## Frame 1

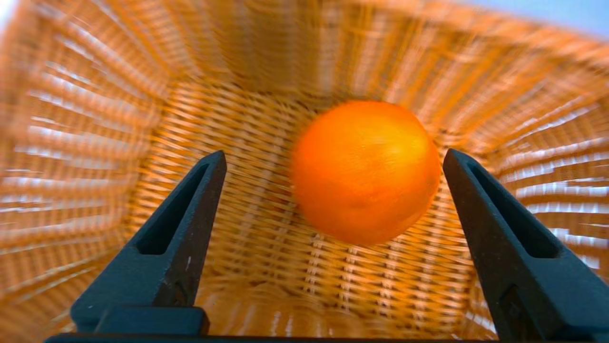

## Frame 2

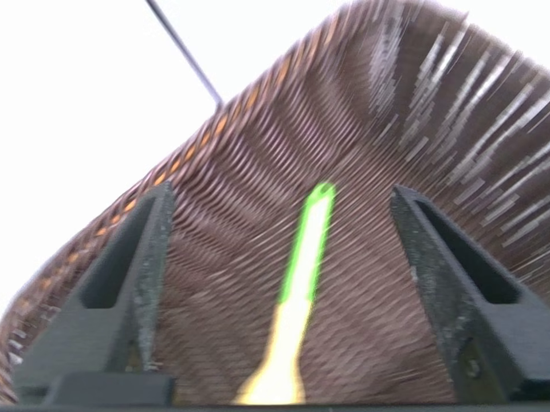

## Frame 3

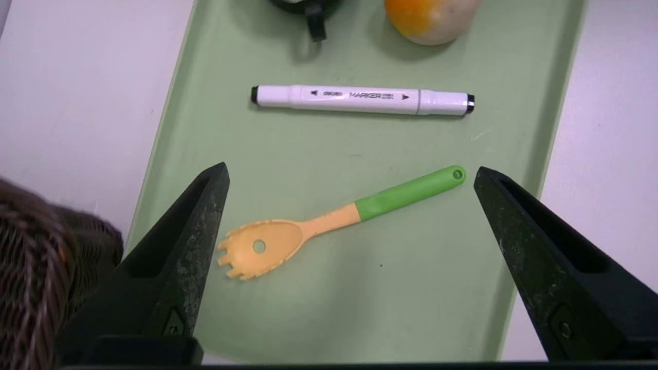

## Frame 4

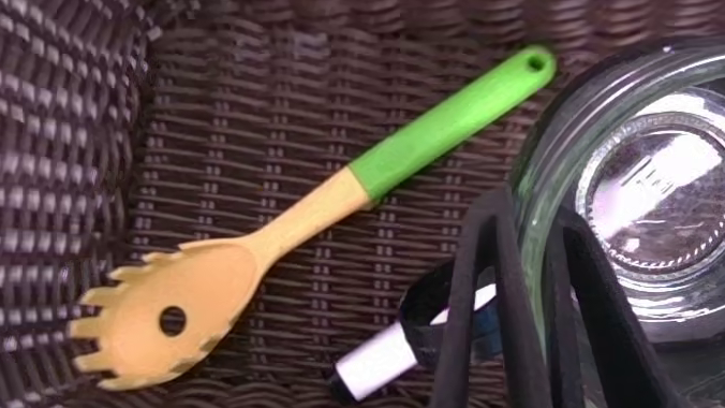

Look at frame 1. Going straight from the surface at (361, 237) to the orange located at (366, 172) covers 3.2 centimeters.
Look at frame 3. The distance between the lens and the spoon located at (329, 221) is 22.4 centimeters.
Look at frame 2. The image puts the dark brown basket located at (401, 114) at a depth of 22.9 centimeters.
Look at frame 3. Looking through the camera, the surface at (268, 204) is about 24.2 centimeters away.
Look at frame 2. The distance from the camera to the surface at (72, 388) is 5.6 centimeters.
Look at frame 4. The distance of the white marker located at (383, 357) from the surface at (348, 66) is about 10.4 centimeters.
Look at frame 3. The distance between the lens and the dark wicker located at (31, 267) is 15.0 centimeters.
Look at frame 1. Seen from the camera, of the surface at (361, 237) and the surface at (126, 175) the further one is the surface at (126, 175).
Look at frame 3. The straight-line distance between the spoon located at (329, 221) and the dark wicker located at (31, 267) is 15.6 centimeters.
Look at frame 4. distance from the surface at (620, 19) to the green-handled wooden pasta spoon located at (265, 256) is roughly 14.2 centimeters
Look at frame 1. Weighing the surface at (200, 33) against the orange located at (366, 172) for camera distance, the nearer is the orange located at (366, 172).
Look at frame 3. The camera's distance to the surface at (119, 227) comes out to 25.7 centimeters.
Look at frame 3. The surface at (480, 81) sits 23.1 centimeters from the camera.
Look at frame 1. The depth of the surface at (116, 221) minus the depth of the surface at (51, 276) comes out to 3.7 centimeters.
